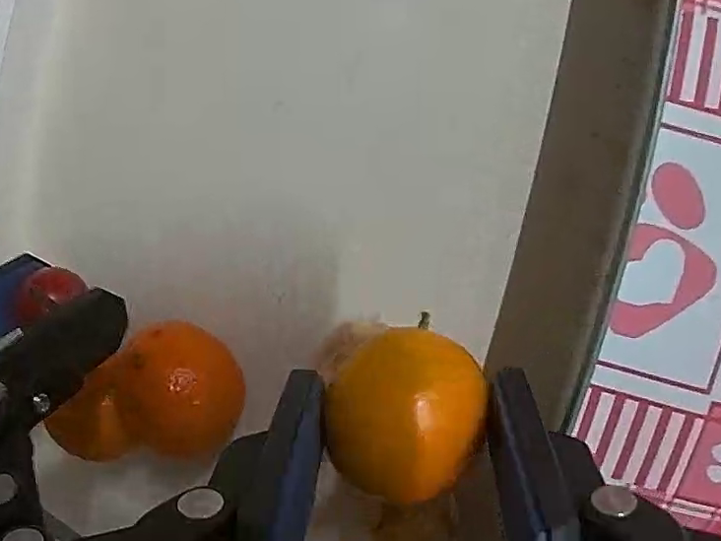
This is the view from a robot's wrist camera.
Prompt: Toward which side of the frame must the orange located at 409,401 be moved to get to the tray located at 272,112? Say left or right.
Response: left

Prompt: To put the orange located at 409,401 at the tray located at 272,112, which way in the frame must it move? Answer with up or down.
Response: up

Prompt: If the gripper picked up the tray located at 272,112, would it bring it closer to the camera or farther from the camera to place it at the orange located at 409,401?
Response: closer

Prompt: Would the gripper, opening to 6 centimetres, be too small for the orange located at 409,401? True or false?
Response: false

